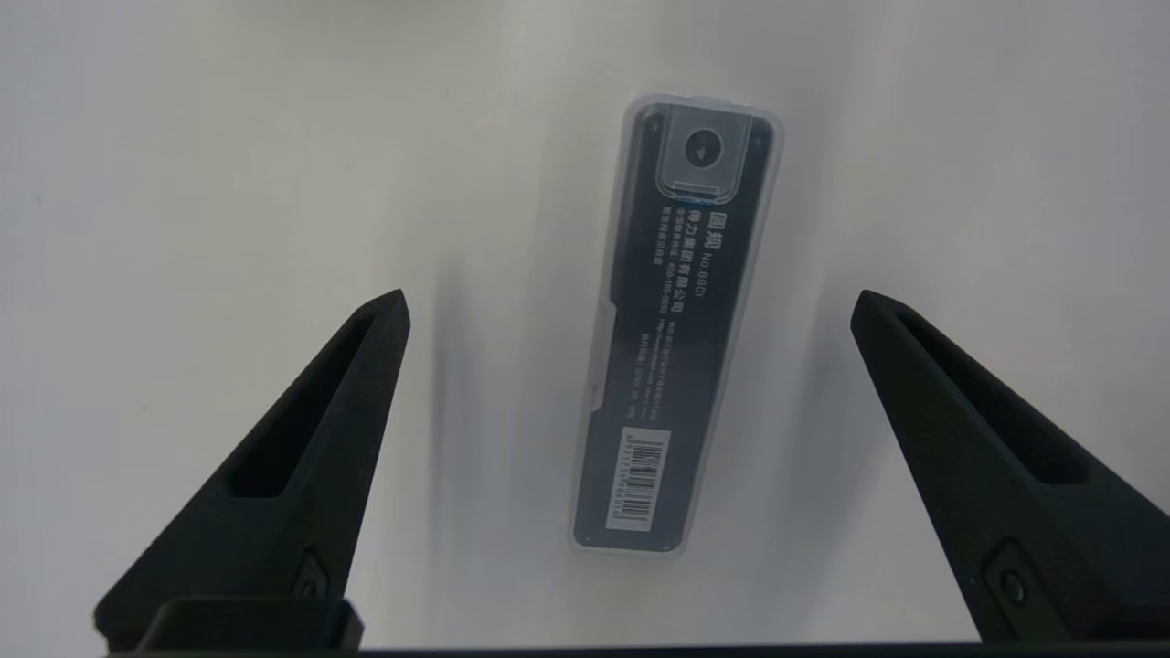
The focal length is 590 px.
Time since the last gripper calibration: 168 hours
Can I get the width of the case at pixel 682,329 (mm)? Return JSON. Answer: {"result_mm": 34}
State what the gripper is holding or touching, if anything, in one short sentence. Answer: The gripper's fingers are open and it isn't holding anything.
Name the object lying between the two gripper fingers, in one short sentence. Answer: It is a slim, dark rectangular plastic case with a printed label and a barcode.
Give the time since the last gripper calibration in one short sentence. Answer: The gripper was last calibrated 168 hours ago.
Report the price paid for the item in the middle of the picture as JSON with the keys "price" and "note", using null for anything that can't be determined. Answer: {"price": null, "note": "The photo doesn't show what was paid for it."}
